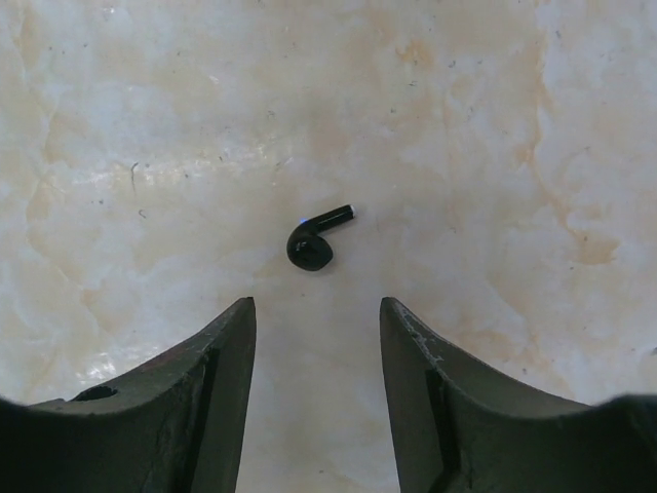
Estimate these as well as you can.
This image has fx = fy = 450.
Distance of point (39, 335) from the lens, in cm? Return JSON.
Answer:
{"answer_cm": 17.0}
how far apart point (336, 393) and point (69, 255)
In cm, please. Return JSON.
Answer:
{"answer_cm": 11.9}
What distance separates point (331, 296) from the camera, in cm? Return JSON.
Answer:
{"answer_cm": 18.1}
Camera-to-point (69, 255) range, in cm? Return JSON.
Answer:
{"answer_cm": 16.9}
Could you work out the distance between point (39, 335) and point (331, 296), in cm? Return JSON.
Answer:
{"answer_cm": 11.4}
